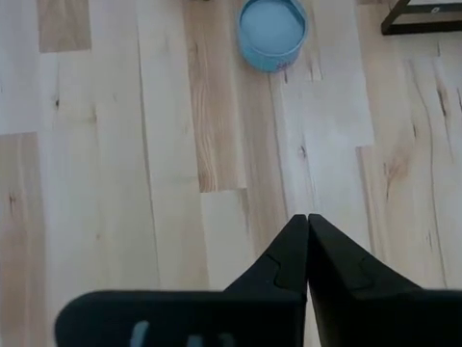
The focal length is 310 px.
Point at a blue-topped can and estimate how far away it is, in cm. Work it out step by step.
Pixel: (271, 20)
Endpoints: (238, 36), (305, 36)
Size in the image = 305 - 238 = 67 px
Physical size ≈ 6.3 cm
Distance = focal length · physical size / size in the image = 310 · 6.3 / 67 = 29.1 cm
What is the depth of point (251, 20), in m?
0.29
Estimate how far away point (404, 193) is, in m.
0.32
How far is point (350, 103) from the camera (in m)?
0.33
